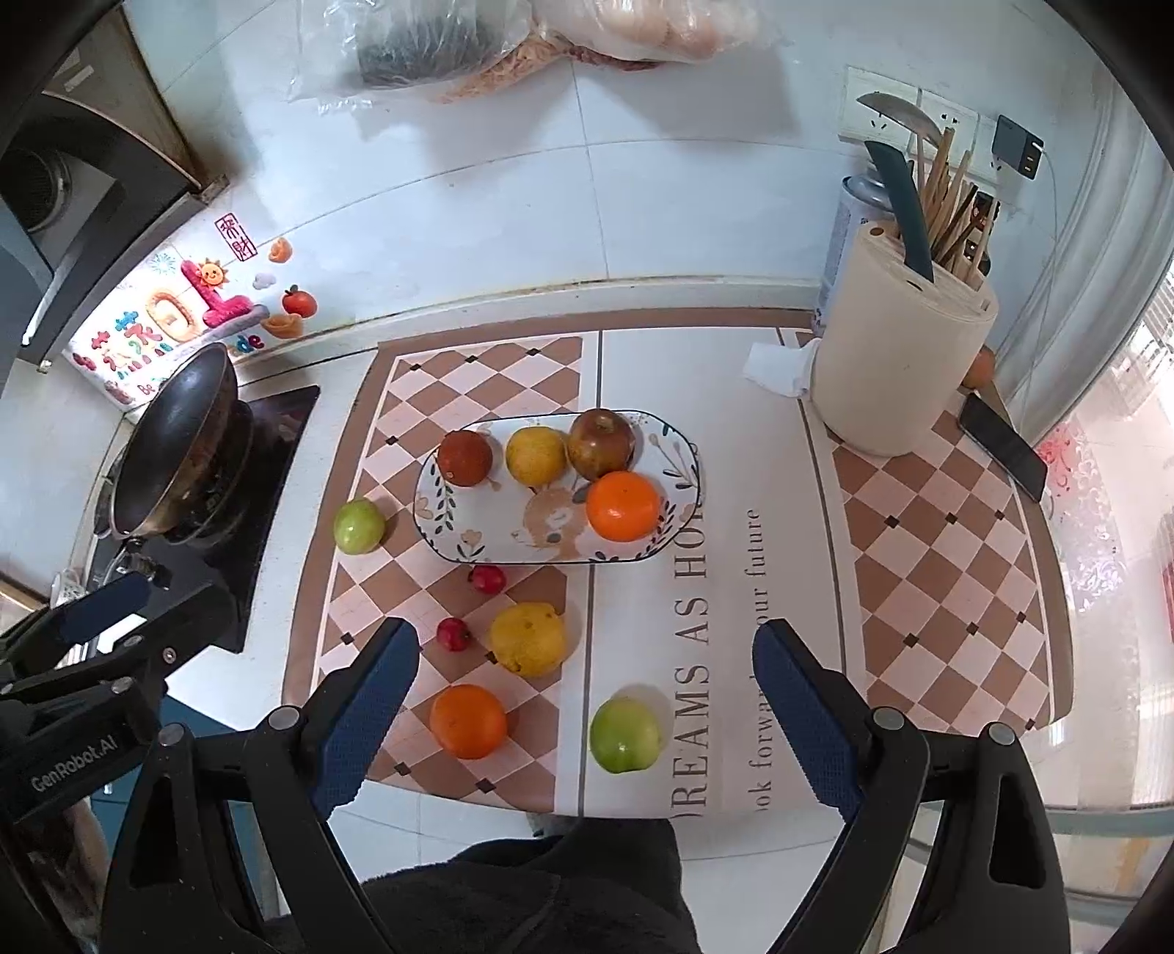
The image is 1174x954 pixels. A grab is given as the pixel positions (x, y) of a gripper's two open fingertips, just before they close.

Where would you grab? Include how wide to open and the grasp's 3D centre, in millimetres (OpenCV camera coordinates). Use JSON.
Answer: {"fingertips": [[506, 682], [558, 595]], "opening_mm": 85, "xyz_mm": [-42, 115, 357]}

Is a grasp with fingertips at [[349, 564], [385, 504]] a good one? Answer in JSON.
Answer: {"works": true}

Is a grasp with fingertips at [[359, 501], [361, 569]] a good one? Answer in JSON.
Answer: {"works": true}

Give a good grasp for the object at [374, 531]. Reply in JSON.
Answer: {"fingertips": [[343, 564], [385, 501]]}

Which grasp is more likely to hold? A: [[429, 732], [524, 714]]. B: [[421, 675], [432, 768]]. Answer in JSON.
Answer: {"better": "A", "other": "misses"}

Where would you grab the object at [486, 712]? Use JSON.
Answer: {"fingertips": [[471, 674], [478, 770]]}

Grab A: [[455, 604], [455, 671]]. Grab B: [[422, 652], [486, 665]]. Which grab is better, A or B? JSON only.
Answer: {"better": "A", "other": "slips"}

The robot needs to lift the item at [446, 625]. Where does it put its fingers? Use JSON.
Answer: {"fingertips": [[447, 661], [467, 611]]}

